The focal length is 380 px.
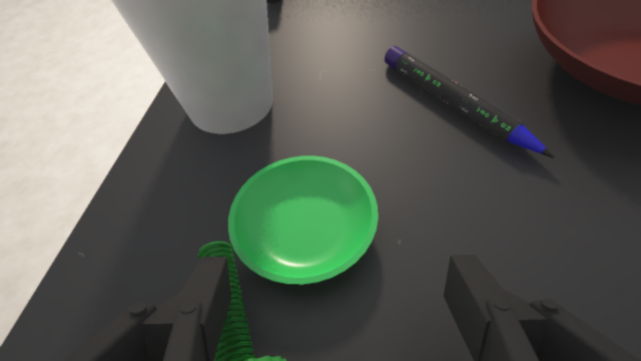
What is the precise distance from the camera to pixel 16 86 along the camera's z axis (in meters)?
1.568

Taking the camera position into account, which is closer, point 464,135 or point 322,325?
point 322,325

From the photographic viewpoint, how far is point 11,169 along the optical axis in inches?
50.31

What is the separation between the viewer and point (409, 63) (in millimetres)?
262

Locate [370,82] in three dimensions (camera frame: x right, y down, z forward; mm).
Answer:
(36, -70, 273)

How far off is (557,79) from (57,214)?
131.7 centimetres

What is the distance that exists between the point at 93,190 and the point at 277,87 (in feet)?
3.770

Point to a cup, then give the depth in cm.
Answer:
(208, 56), 19.9 cm

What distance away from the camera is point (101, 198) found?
22.7 cm

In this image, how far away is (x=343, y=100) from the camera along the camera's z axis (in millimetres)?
264

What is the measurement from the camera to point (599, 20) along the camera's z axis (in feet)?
0.940

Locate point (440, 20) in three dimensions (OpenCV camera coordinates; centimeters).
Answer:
(9.9, -13.2, 31.5)

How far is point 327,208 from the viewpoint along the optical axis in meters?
0.206

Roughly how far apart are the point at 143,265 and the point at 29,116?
64.14 inches

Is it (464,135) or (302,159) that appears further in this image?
(464,135)

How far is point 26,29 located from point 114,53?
593 millimetres

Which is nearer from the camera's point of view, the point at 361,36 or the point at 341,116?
the point at 341,116

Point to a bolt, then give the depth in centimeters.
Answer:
(235, 320), 15.3 centimeters

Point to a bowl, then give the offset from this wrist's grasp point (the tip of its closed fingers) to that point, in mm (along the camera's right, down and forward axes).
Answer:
[302,220], offset (-16, -17, 54)

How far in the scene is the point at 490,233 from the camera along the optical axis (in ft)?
0.636
